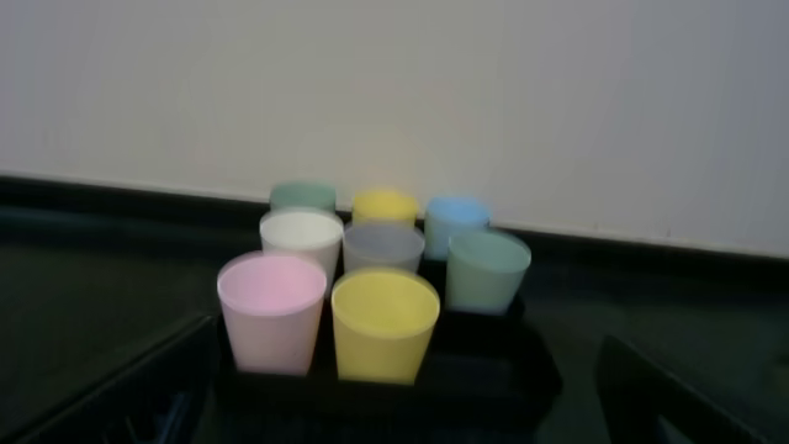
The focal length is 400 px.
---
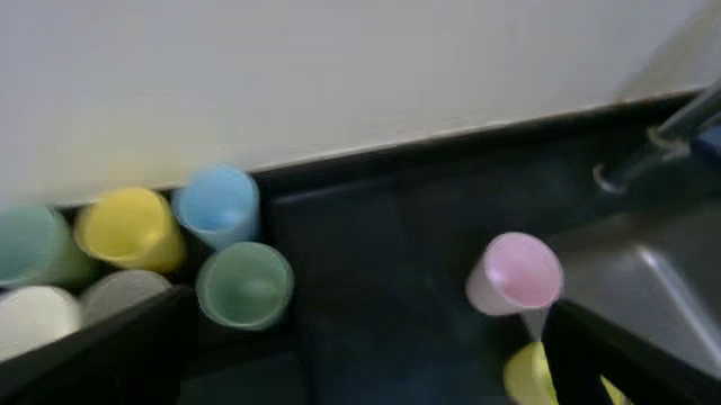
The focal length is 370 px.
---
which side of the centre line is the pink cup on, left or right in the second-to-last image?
left
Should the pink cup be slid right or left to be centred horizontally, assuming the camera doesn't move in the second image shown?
left
